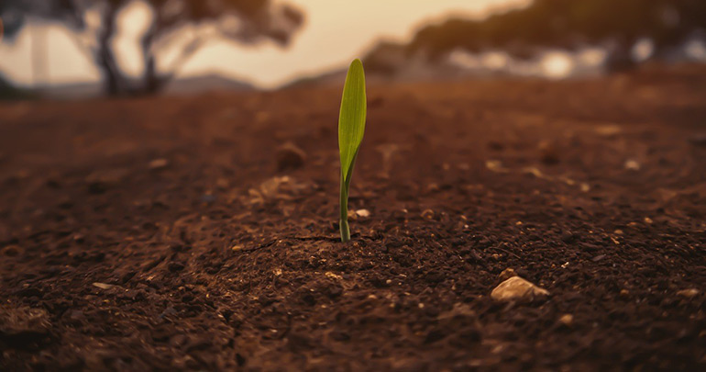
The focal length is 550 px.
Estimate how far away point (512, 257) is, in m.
0.244
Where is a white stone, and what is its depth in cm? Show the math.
Pixel: (517, 290)
Edge pixels: (490, 292), (546, 290)
Apparent span = √((546 − 490)² + (292 − 290)²) = 56 px
Real span ≈ 2.2 cm
Distance from the camera = focal length × real span / apparent span = 550 × 2.2 / 56 = 21.6 cm
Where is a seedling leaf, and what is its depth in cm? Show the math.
Pixel: (351, 134)
Edge pixels: (342, 241), (357, 59)
Apparent span = √((357 − 342)² + (241 − 59)²) = 183 px
Real span ≈ 7.9 cm
Distance from the camera = focal length × real span / apparent span = 550 × 7.9 / 183 = 23.7 cm
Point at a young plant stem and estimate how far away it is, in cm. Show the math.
Pixel: (344, 212)
Edge pixels: (342, 174), (345, 242)
Apparent span = √((345 − 342)² + (242 − 174)²) = 68 px
Real span ≈ 3.1 cm
Distance from the camera = focal length × real span / apparent span = 550 × 3.1 / 68 = 25.1 cm
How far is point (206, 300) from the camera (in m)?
0.230
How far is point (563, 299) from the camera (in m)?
0.213
